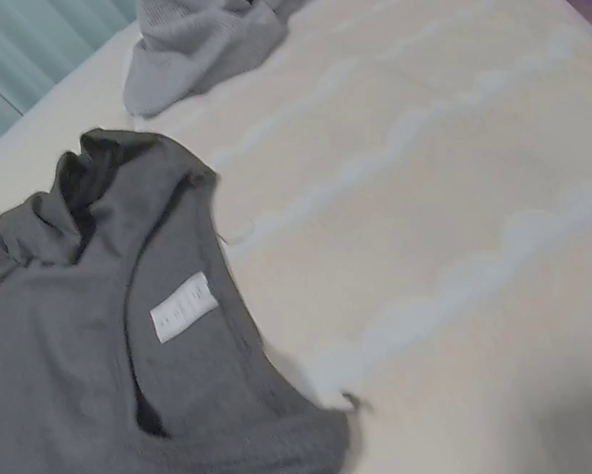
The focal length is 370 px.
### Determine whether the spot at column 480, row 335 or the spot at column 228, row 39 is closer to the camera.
The closer one is the spot at column 480, row 335.

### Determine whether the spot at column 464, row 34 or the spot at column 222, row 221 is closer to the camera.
The closer one is the spot at column 222, row 221.

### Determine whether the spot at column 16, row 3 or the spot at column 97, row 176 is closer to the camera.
The closer one is the spot at column 97, row 176.

